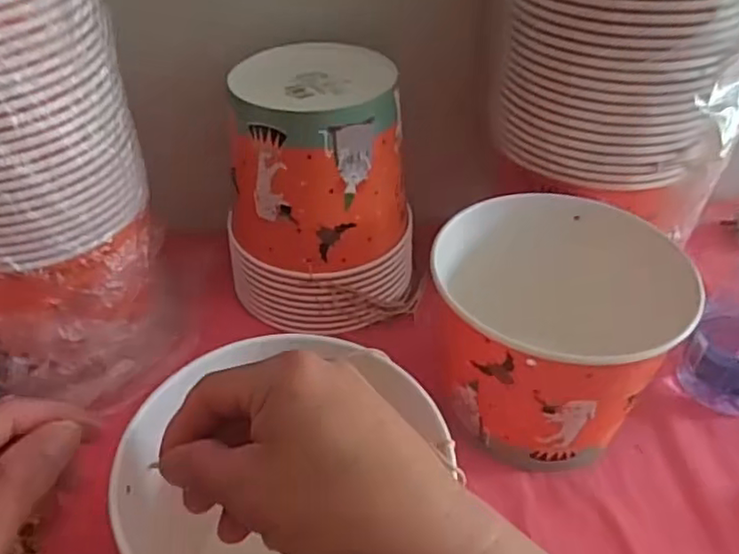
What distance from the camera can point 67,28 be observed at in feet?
1.179

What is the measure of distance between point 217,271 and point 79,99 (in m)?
0.240

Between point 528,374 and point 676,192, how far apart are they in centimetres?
20.3

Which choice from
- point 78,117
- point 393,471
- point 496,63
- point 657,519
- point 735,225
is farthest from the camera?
point 735,225

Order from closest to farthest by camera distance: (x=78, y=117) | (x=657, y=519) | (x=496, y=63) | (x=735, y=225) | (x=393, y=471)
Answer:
1. (x=393, y=471)
2. (x=78, y=117)
3. (x=657, y=519)
4. (x=496, y=63)
5. (x=735, y=225)

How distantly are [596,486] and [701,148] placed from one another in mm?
248

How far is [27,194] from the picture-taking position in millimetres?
389

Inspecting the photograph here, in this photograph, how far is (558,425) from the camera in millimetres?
425

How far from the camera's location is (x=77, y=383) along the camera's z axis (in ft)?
1.551

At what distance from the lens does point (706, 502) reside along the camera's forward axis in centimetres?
44.4

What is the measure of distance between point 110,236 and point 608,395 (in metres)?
0.341

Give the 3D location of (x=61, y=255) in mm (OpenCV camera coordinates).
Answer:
(-203, -14, 420)

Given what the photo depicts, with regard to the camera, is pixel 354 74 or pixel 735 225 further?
pixel 735 225

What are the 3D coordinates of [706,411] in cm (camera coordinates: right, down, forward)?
(25.2, 10.1, 50.4)

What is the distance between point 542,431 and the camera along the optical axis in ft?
1.420

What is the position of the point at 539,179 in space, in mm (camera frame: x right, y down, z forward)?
(135, -78, 529)

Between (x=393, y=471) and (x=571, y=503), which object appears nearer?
(x=393, y=471)

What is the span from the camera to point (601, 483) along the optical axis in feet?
1.507

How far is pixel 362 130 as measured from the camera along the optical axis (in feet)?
1.538

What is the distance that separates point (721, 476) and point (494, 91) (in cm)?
32.0

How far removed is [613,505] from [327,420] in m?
0.283

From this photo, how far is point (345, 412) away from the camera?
10.11 inches

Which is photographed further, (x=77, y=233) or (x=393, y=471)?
(x=77, y=233)
